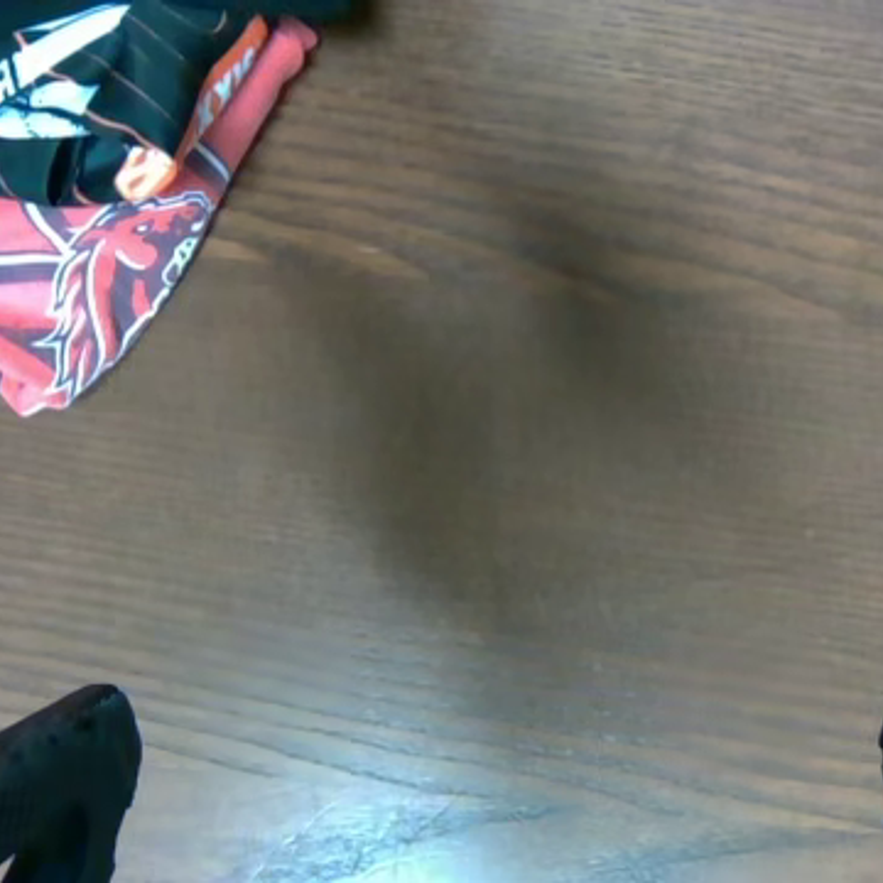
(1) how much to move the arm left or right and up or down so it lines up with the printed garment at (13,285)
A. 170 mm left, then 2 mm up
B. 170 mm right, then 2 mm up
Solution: A
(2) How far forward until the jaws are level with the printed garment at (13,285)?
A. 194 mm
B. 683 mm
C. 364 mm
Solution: A
